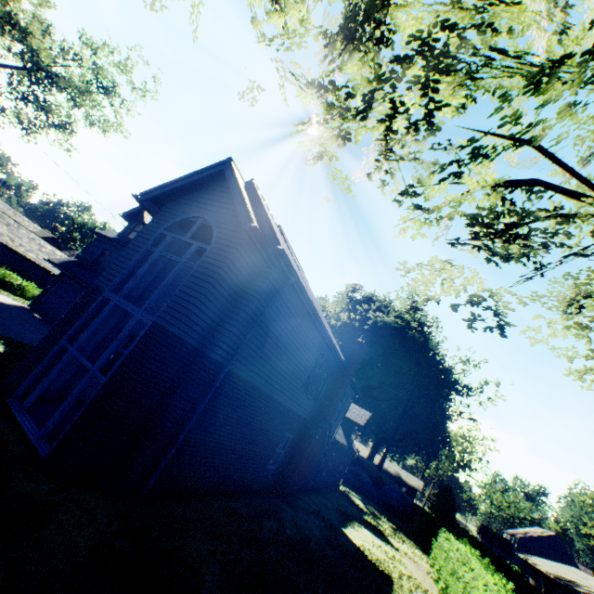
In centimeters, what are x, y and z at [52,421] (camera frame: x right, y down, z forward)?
(-563, 287, 684)

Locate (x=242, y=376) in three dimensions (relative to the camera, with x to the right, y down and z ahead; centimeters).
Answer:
(-166, 243, 909)

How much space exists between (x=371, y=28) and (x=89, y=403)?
8.56 metres

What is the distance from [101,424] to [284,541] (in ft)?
23.0

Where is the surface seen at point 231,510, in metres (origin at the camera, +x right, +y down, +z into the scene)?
(-1.98, 6.48, 8.99)

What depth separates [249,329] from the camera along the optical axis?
28.2ft

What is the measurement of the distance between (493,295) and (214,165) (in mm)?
8787

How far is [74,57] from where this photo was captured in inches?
850

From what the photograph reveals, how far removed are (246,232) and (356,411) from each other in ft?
77.3

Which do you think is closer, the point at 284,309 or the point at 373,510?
the point at 284,309

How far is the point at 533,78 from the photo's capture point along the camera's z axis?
58.7 inches

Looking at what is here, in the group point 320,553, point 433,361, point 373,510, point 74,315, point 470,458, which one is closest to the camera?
point 74,315

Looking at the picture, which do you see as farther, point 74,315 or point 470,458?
point 470,458

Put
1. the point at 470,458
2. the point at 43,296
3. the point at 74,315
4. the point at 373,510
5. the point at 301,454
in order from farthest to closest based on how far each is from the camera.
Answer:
the point at 470,458 → the point at 373,510 → the point at 43,296 → the point at 301,454 → the point at 74,315

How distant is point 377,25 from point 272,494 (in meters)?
15.8

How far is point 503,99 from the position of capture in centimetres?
158

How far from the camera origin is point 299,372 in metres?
12.4

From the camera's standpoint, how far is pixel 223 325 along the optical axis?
27.0 ft

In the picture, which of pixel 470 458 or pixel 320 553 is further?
pixel 470 458

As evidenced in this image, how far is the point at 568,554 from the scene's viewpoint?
183ft

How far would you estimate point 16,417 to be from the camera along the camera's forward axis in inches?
281

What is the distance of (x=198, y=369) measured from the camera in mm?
7727

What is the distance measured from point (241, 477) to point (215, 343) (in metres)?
6.33
